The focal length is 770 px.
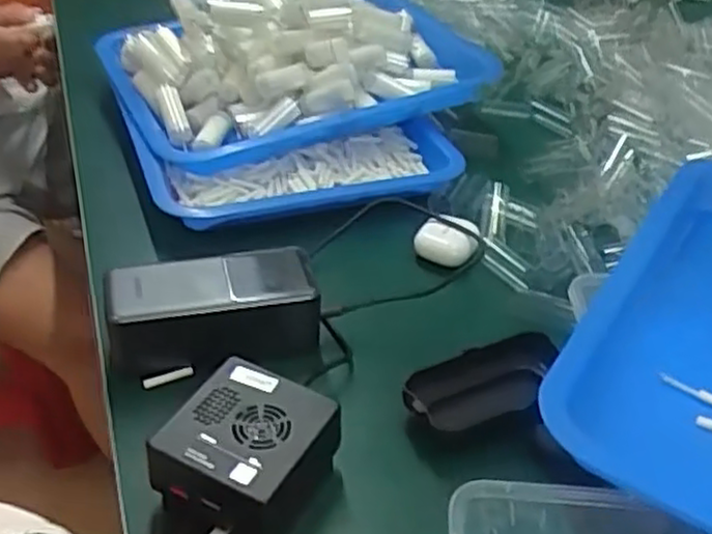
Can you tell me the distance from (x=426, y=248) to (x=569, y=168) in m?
0.18

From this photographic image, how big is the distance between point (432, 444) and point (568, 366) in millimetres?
108

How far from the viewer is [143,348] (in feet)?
1.54

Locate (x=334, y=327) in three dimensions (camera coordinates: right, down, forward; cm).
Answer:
(-1.4, 4.0, 50.8)

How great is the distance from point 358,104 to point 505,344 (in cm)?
27.2

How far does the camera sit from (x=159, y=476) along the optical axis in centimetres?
39.3

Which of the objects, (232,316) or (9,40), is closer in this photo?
(232,316)

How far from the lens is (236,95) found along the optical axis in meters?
0.68

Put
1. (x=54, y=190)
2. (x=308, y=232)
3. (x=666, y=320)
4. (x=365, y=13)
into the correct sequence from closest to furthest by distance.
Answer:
(x=666, y=320)
(x=308, y=232)
(x=365, y=13)
(x=54, y=190)

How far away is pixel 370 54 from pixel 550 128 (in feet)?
0.66

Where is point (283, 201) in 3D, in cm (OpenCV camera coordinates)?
(-5.7, -5.1, 60.8)

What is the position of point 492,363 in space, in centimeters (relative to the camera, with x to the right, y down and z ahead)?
(8.8, 6.2, 49.1)

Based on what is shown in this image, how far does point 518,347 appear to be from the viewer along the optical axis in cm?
49.5

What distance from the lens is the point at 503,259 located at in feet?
1.91

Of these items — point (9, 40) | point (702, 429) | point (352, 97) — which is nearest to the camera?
point (702, 429)

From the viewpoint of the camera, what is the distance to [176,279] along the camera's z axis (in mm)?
474

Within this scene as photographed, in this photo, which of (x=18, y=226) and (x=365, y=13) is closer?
(x=365, y=13)

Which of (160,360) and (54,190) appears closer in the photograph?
(160,360)

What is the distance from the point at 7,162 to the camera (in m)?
0.99

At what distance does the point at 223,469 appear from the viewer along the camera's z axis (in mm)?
369

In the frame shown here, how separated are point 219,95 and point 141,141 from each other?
3.17 inches

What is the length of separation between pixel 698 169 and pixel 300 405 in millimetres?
340

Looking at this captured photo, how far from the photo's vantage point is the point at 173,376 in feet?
1.57
